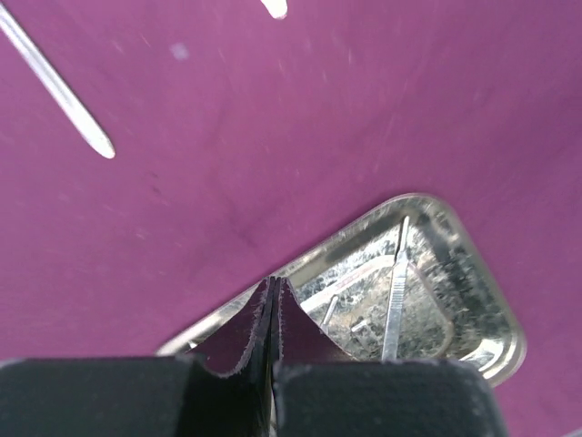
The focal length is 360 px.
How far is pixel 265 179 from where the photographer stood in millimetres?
225

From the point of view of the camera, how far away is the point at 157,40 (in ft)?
0.666

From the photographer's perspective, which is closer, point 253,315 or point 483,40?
point 253,315

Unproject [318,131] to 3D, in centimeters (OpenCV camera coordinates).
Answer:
(1.3, -5.5, 21.8)

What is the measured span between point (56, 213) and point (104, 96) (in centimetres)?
8.3

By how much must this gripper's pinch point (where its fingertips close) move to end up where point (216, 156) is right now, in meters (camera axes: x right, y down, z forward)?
(-0.042, -0.065, 0.073)

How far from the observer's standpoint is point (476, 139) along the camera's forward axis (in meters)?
0.220

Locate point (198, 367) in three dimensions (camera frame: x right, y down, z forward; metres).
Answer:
(-0.010, 0.015, 0.036)

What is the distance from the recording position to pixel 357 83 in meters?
0.210

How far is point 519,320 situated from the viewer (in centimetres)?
25.6

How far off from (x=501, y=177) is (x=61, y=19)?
28.1 centimetres

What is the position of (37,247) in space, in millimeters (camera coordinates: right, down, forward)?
(-174, 17, 236)

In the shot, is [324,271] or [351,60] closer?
[351,60]

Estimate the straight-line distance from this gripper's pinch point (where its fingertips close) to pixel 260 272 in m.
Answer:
0.096

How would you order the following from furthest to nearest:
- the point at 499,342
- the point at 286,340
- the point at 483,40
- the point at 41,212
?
the point at 499,342
the point at 41,212
the point at 483,40
the point at 286,340

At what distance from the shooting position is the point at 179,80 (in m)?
0.209

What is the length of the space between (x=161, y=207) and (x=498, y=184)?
0.219m

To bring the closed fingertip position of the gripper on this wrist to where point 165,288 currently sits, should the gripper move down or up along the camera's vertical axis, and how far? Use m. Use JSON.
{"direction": "down", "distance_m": 0.022}

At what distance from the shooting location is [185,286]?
24.4 cm

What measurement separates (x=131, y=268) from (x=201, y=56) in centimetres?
14.4

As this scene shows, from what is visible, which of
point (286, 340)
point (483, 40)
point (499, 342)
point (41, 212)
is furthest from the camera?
point (499, 342)

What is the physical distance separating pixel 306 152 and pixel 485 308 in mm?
168

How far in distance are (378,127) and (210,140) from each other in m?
0.104

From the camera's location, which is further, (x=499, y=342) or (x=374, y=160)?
(x=499, y=342)

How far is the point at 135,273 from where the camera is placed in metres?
0.241

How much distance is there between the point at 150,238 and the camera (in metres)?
0.235

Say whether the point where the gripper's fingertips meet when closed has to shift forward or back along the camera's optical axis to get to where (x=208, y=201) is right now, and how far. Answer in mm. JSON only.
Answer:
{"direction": "forward", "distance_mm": 80}
